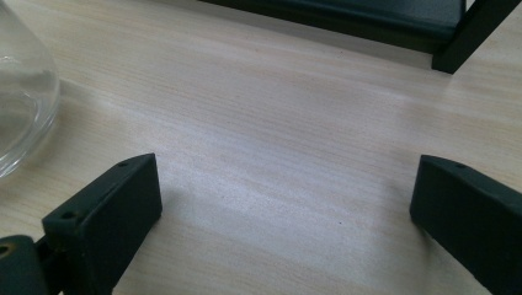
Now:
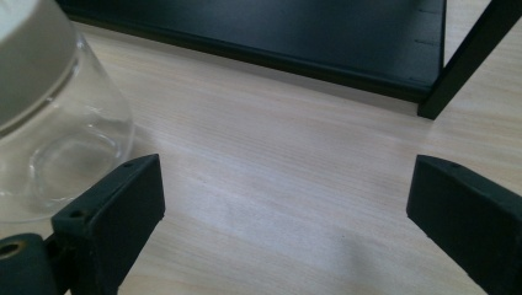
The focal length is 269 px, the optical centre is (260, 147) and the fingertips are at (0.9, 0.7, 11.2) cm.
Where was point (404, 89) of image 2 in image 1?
[417, 34]
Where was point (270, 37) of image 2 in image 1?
out of view
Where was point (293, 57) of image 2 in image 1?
out of view
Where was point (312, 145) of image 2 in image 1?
[299, 106]
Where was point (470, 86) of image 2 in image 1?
[497, 33]
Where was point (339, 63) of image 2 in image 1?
[335, 2]
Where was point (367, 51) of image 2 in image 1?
out of view
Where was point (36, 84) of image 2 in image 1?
out of view
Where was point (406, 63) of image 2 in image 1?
[420, 1]
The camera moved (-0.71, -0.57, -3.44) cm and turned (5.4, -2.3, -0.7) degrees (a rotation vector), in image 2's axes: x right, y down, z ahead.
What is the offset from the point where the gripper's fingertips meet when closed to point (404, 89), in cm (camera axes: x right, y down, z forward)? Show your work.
Same point in image 1: (417, 34)
Lens distortion: small
Corrected for the turn = (417, 34) rotated by (-5.4, 2.3, 0.7) degrees = (427, 62)
Parallax in y = 62 - 89 = -27 px
Pixels from centre = 62 - 147 = -85 px
Depth = (focal length * move down - pixels from centre * move ahead) / parallax = (269 * (-0.57) - (-85) * (-3.44)) / (-27) = (-153.33 - 292.4) / (-27) = -445.73 / (-27) = 16.5 cm
Right of the camera = (x - centre x) * depth / focal length = (404 - 260) * 16.5 / 269 = 8.8 cm
Down from the camera = (y - centre y) * depth / focal length = (89 - 147) * 16.5 / 269 = -3.6 cm
Offset = (right, down, depth) - fingertips = (8.8, -3.6, 16.5) - (0.9, 0.7, 11.2) = (7.9, -4.3, 5.3) cm
Would closing now pinch that exact spot? no
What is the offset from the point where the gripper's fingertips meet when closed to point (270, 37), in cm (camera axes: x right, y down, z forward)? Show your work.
Same point in image 1: out of view, so can't triangulate
Depth by eye ~ 19.3 cm
Right of the camera = (x - centre x) * depth / focal length = (270 - 260) * 19.3 / 269 = 0.7 cm
Down from the camera = (y - centre y) * depth / focal length = (37 - 147) * 19.3 / 269 = -7.9 cm
Offset = (right, down, depth) - fingertips = (0.7, -7.9, 19.3) - (0.9, 0.7, 11.2) = (-0.2, -8.6, 8.1) cm
Would closing now pinch that exact spot? no
